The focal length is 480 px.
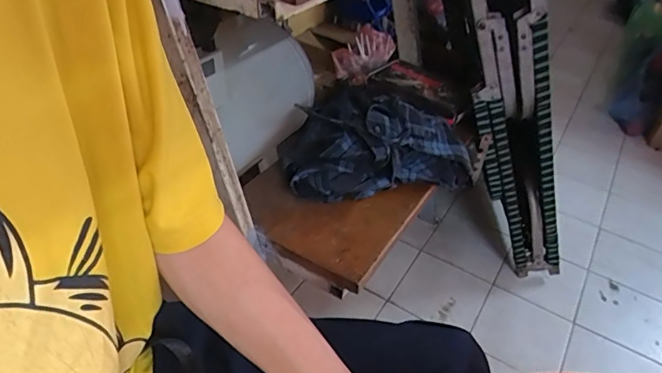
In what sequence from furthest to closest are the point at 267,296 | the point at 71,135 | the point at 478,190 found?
the point at 478,190, the point at 267,296, the point at 71,135

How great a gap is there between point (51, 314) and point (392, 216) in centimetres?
58.3

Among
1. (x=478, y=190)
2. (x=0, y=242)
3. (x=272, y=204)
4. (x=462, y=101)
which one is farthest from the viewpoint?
(x=478, y=190)

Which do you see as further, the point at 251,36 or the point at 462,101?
the point at 251,36

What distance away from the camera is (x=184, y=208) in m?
0.340

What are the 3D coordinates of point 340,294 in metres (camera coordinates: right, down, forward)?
(0.015, 0.162, 0.710)

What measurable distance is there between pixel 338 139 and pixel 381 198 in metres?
0.137

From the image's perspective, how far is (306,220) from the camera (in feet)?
2.584

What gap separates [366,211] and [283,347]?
17.93 inches

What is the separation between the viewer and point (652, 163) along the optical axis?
1.779 metres

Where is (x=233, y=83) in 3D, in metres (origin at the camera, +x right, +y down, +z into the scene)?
(-0.264, -0.281, 1.302)

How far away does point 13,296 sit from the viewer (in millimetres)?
247

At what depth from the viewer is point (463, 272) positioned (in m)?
1.279

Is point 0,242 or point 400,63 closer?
point 0,242

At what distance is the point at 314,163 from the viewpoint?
77.9 cm

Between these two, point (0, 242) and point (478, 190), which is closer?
point (0, 242)

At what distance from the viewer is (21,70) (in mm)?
231

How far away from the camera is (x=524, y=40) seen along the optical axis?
0.840m

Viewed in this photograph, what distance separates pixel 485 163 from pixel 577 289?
509mm

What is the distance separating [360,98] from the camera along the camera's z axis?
82.5cm

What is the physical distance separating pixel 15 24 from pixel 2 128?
0.049 m

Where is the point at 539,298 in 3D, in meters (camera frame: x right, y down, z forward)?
(0.545, 0.292, 1.237)

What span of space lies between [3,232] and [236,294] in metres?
0.165
